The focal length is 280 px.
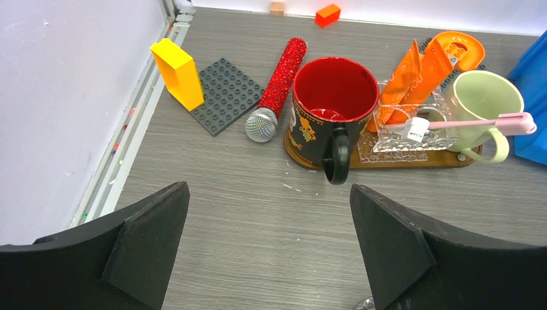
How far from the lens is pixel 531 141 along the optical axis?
15.92 inches

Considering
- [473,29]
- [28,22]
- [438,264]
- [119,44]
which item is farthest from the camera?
[473,29]

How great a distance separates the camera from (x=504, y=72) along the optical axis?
1.772 ft

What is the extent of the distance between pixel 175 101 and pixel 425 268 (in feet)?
1.617

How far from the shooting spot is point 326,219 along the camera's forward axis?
396 mm

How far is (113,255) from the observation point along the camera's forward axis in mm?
80

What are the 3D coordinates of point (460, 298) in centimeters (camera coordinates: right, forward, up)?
(4.4, 6.4, -3.3)

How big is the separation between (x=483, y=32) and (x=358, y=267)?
591mm

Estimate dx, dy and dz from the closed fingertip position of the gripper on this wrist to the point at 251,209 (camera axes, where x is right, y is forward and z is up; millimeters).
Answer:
(-29, 254, -59)

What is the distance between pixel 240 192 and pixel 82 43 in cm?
33.4

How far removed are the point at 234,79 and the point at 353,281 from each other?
0.383 metres

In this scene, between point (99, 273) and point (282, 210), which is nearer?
point (99, 273)

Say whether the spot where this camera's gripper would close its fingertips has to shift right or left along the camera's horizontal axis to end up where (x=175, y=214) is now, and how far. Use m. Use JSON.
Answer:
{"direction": "left", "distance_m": 0.043}

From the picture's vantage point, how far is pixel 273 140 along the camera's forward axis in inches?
18.10

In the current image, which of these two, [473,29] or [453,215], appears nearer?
[453,215]

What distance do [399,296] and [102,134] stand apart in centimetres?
53.5

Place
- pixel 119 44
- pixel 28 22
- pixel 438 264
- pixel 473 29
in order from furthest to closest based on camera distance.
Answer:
pixel 473 29, pixel 119 44, pixel 28 22, pixel 438 264

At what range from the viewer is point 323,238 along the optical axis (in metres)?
0.384

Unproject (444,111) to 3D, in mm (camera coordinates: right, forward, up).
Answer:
(221, 357, 57)

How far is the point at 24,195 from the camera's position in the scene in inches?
14.01

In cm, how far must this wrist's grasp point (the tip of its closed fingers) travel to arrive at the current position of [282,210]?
26.1

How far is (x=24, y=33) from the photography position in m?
0.332

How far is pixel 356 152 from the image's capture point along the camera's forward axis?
41.8 cm

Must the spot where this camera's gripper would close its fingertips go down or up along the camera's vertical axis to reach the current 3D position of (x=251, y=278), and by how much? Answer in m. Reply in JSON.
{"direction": "down", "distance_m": 0.140}

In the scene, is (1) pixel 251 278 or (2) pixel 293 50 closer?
(1) pixel 251 278

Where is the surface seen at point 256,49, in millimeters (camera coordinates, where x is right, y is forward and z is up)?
(-35, 564, 215)

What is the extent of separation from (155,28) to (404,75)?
1.796 feet
